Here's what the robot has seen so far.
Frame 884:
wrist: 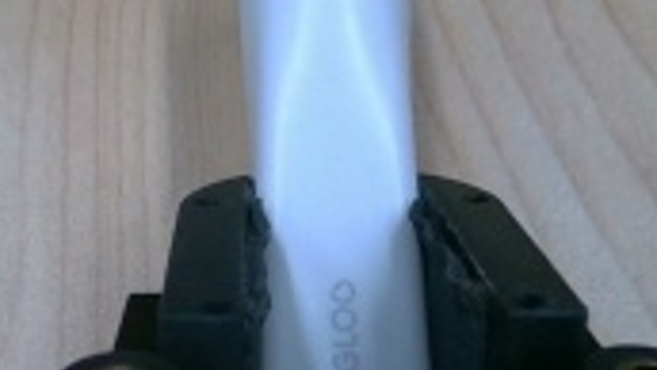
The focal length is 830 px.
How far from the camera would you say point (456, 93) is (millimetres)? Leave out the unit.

139

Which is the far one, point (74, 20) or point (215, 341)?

point (74, 20)

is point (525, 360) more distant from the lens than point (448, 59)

no

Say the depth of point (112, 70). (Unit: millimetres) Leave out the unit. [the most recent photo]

136

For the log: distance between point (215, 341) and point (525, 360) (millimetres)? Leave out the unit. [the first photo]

24

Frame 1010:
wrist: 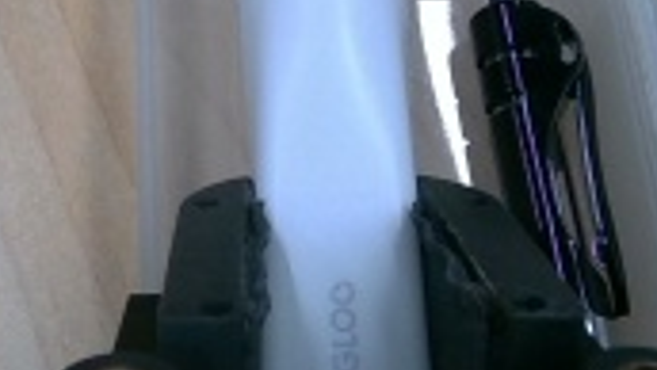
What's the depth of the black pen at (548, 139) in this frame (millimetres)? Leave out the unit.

128

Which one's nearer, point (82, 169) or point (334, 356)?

point (334, 356)

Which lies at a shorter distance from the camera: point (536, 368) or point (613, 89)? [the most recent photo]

point (536, 368)

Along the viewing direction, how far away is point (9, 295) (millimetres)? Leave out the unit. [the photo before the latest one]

118

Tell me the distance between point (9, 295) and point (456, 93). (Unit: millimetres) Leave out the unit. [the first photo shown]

77

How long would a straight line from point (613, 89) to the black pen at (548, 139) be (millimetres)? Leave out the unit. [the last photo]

12

